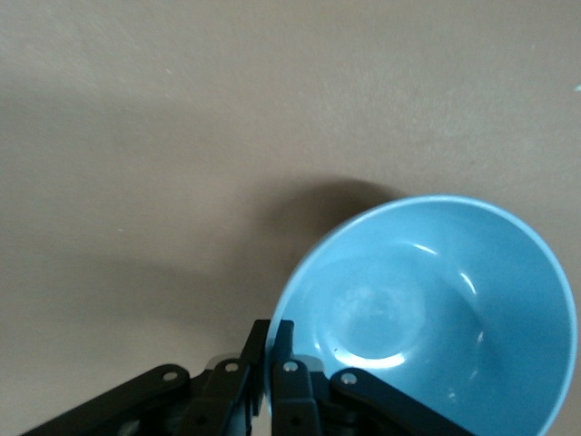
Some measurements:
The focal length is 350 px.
The segment joining the surface at <339, 244> and the surface at <72, 120> has a length of 13.3 cm.
Going straight from the surface at <233, 362> to the surface at <321, 271> covers 6.5 cm.
The actual distance between the surface at <371, 382> and the surface at <230, 142> is close to 11.7 cm.
Looking through the camera, the surface at <371, 382> is about 11.0 cm away.
The distance from the camera to the surface at <230, 142> comes out to 16.4 cm.
From the lens, the surface at <346, 345> is about 18.6 cm away.
Relative to the camera, the surface at <72, 120> sits at a depth of 15.4 cm.
